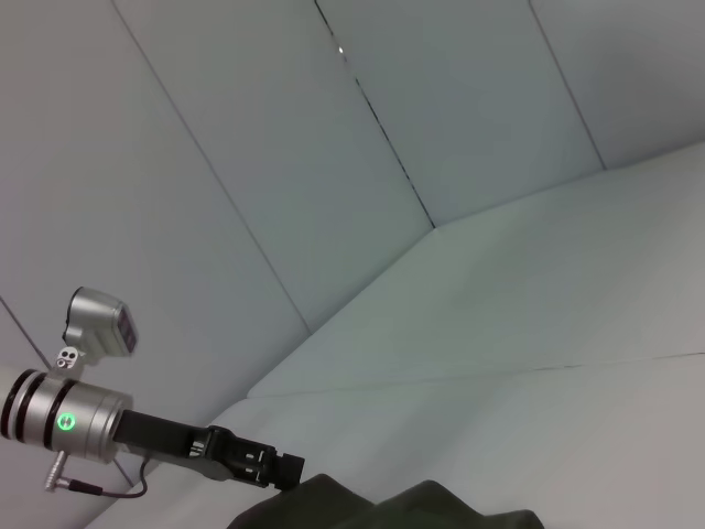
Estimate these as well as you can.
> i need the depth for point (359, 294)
Looks like 125.7 cm.
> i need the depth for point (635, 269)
Looks like 72.6 cm.
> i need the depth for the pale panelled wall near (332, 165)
Looks like 129.8 cm.
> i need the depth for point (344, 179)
Looks like 131.3 cm.
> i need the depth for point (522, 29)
Looks like 108.3 cm.
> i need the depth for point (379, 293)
Looks like 118.9 cm.
